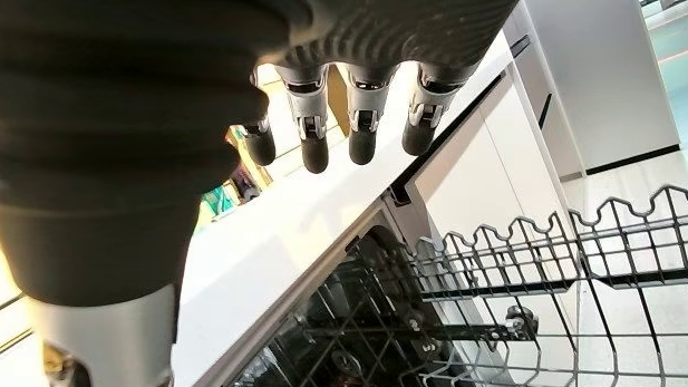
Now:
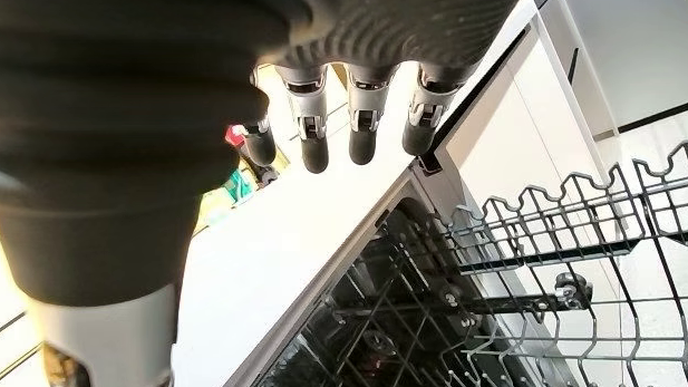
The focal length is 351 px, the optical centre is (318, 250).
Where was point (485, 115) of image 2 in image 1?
[455, 154]
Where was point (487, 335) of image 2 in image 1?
[446, 360]
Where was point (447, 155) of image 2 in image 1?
[416, 190]
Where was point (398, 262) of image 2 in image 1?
[368, 285]
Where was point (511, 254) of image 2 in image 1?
[466, 285]
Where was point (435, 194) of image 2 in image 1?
[404, 225]
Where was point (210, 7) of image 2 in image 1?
on the gripper
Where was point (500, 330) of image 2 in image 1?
[458, 356]
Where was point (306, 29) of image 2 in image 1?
on the gripper
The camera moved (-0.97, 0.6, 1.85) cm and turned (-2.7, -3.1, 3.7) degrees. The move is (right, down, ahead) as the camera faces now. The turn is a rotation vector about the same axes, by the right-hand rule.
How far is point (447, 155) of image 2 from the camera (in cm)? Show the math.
Same point in image 1: (416, 190)
Lens distortion: small
With the camera's turn undone = (416, 190) rotated by (2.7, 3.1, -3.7) degrees = (433, 165)
Disparity in x = 433 - 447 = -14 px
Pixels from centre = 433 - 318 = 115 px
Depth = (focal length * move right - pixels from centre * move ahead) / disparity = (351 * (-0.97) - 115 * 1.85) / (-14) = (-340.47 - 212.75) / (-14) = -553.22 / (-14) = 39.5 cm
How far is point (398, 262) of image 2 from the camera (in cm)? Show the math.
Same point in image 1: (368, 285)
Lens distortion: small
With the camera's turn undone = (368, 285) rotated by (2.7, 3.1, -3.7) degrees = (389, 265)
Disparity in x = 389 - 398 = -9 px, too small to triangulate
Estimated depth ≈ 44.7 cm
